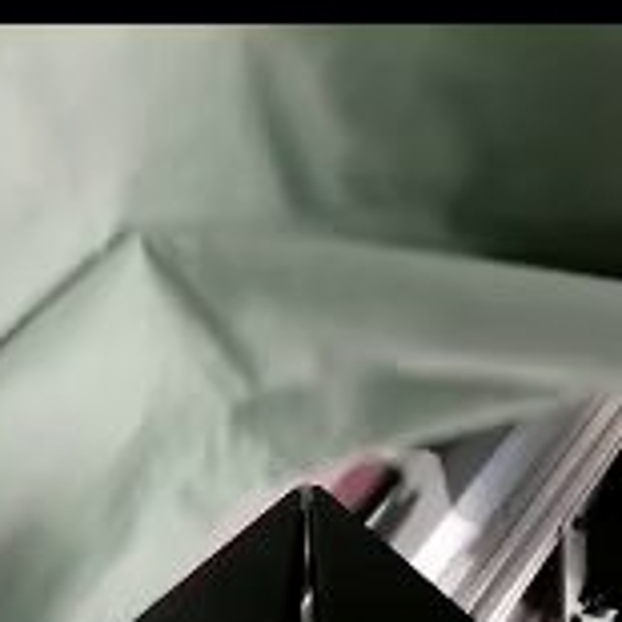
- please estimate depth for the point at (587, 411)
Answer in cm. Answer in JSON.
- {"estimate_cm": 55.4}
- distance from the point at (599, 423) to the point at (587, 411) in cm? Answer in JSON.
- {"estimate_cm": 1.3}
- Estimate the distance between the camera and the point at (62, 78). Answer in cm. Answer in JSON.
- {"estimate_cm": 18.2}
